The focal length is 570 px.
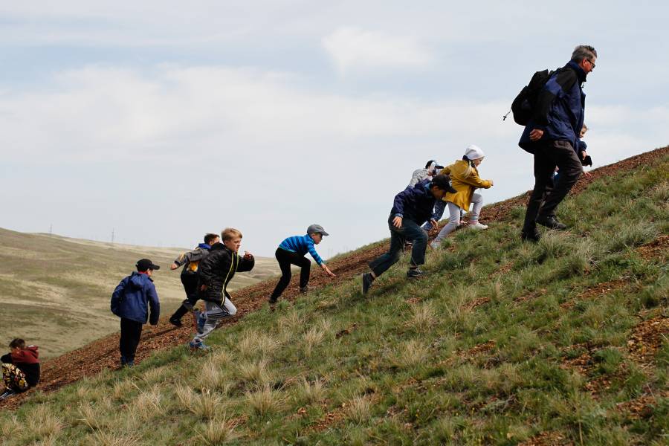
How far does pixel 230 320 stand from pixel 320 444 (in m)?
7.13

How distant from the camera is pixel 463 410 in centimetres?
501

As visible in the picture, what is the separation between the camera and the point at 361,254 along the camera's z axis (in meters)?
16.8

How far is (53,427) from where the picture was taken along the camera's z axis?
7492 millimetres

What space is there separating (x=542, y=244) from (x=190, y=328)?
754 cm

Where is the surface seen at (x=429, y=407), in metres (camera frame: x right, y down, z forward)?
(0.86, 1.68, 5.20)

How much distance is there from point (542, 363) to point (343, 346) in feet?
10.2

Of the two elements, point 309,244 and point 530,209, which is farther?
point 309,244

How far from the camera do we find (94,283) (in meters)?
55.0

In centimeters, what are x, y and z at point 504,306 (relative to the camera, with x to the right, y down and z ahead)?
(214, 105, 720)

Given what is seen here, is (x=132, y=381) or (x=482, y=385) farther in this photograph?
(x=132, y=381)

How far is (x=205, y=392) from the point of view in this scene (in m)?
7.57

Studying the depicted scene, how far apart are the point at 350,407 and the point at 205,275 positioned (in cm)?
458

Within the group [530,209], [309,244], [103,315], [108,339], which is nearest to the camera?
[530,209]

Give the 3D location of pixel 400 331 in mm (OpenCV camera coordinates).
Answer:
(875, 1449, 7609)

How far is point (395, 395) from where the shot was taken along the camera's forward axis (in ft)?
18.5

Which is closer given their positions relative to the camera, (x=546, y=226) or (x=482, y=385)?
(x=482, y=385)

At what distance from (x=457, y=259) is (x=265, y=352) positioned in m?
3.73

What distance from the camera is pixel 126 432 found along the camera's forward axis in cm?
666

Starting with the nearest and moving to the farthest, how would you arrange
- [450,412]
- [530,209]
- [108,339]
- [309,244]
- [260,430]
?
1. [450,412]
2. [260,430]
3. [530,209]
4. [309,244]
5. [108,339]

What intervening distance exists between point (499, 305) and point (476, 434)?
3.05m

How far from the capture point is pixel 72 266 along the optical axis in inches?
2512

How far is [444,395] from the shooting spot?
527 cm
